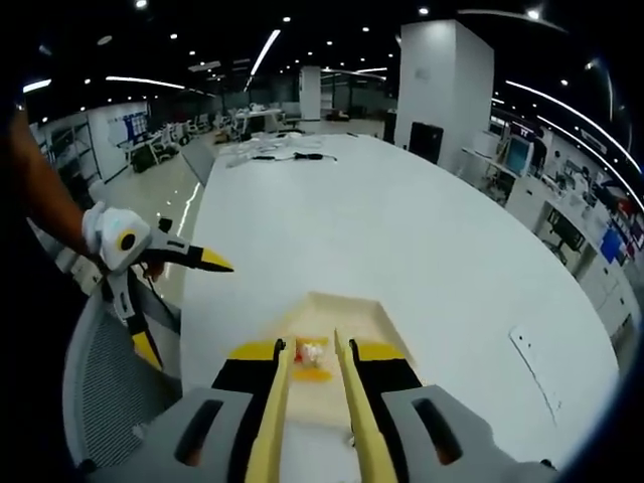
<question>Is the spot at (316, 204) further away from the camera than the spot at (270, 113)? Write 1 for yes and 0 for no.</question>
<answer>0</answer>
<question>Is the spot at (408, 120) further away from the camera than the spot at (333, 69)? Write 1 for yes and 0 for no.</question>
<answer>0</answer>
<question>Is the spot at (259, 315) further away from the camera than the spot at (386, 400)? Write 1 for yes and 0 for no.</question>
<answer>1</answer>
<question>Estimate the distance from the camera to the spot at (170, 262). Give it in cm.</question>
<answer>24.6 centimetres</answer>
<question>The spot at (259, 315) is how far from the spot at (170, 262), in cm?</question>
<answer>17.0 centimetres</answer>
